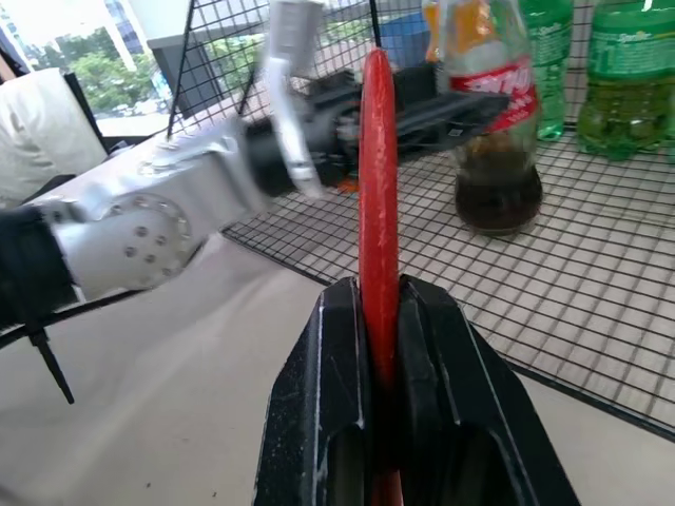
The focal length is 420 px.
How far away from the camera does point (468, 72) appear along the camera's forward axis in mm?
241

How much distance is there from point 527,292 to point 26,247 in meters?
0.266

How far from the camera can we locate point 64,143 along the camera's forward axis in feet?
3.805

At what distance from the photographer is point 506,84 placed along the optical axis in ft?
0.786

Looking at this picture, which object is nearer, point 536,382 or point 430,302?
point 430,302

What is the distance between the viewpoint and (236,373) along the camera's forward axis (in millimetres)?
245

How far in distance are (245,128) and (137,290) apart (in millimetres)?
115

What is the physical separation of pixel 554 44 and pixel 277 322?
270 millimetres

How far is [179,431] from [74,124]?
47.85 inches

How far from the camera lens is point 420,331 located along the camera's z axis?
0.070 metres

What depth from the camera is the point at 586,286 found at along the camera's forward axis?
0.761 ft

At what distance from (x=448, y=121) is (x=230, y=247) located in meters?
0.205

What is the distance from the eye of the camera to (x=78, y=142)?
1.177 meters

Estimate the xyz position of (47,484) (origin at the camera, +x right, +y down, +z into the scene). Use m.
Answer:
(-0.151, 0.124, 0.220)

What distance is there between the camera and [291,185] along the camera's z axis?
0.787ft

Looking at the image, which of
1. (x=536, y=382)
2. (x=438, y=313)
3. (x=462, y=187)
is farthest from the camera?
(x=462, y=187)

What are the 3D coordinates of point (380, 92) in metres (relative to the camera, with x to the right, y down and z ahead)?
(0.009, -0.031, 0.079)

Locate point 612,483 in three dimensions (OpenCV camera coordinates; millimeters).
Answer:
(109, 89, 158)

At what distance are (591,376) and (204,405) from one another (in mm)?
200

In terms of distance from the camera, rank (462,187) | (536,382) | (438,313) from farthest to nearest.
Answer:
(462,187) > (536,382) > (438,313)

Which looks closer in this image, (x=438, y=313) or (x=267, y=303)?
(x=438, y=313)

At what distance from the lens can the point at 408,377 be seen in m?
0.062

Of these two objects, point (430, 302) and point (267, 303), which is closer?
point (430, 302)
